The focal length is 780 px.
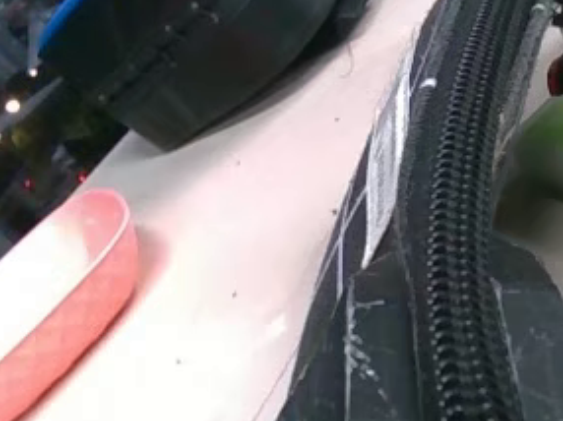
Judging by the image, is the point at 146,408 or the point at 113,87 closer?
the point at 146,408

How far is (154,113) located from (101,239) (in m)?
0.100

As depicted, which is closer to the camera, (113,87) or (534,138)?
(534,138)

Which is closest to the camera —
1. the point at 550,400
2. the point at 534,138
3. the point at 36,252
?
the point at 550,400

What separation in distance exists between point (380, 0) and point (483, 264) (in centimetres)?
39.6

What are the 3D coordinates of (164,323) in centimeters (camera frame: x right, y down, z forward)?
(-4.6, 4.5, 31.4)

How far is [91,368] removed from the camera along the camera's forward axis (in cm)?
33.0

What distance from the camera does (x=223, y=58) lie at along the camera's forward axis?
42.5 centimetres

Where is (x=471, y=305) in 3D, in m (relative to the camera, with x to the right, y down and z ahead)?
(0.017, 0.008, 0.066)

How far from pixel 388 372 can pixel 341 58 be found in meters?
0.365

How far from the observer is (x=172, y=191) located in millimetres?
443

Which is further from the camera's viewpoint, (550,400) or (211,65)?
(211,65)

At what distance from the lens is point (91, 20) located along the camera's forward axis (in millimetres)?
437

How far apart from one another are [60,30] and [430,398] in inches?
16.99

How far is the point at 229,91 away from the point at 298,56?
4.9 cm

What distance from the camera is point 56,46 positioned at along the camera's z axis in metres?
0.463

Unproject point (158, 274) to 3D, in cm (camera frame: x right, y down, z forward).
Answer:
(-5.5, 2.9, 36.0)

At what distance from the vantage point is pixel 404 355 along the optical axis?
67 mm

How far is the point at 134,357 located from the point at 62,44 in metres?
0.225

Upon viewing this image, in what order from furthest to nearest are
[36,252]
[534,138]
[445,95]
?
1. [36,252]
2. [534,138]
3. [445,95]

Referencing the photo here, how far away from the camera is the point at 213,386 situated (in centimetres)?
24.6

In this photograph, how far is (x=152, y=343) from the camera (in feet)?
1.007

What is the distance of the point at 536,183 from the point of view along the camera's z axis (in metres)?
0.193
